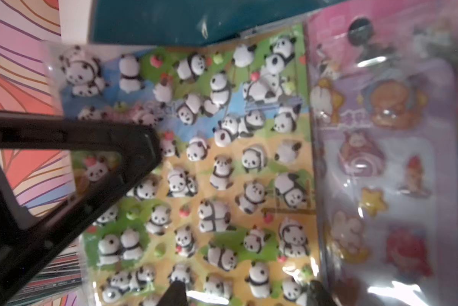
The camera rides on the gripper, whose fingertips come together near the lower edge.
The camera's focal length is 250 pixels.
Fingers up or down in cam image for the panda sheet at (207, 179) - up
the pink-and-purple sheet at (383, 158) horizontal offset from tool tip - 0.046 meters to the right
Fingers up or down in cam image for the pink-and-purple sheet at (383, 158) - up
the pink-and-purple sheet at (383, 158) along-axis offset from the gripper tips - 0.012 meters
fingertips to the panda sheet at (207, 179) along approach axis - 0.033 meters
